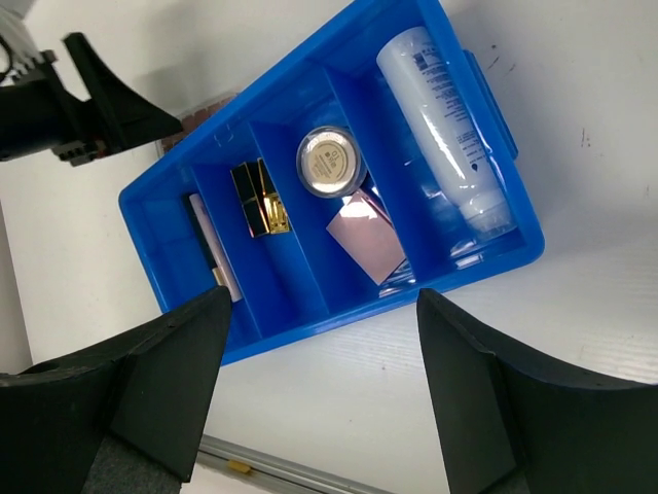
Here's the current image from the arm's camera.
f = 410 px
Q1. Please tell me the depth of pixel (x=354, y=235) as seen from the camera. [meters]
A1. around 0.360 m

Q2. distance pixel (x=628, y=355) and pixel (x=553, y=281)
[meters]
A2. around 0.073 m

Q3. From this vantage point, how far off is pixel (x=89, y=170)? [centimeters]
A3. around 56.0 cm

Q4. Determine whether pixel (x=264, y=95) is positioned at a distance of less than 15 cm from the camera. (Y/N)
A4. N

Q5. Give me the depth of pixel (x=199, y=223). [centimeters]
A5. around 45.6 cm

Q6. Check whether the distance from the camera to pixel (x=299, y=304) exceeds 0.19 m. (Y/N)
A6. Y

